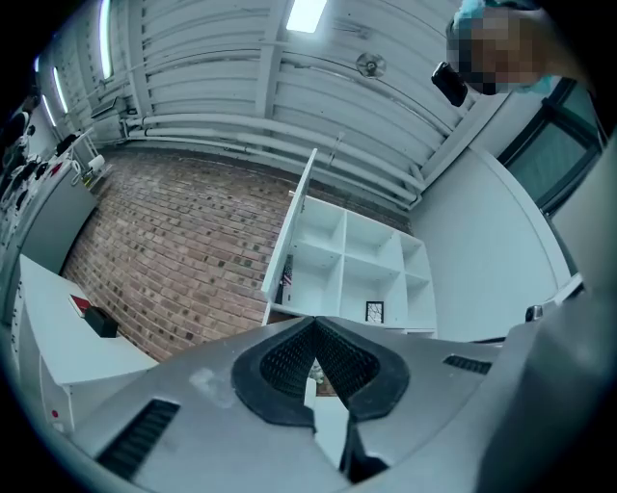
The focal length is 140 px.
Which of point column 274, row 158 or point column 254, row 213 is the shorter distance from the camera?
point column 254, row 213
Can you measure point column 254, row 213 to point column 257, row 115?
0.957 meters
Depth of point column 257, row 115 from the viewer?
1.023 meters
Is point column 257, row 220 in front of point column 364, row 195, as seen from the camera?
yes
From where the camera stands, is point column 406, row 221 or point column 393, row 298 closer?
point column 393, row 298
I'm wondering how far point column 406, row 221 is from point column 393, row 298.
1.239 meters
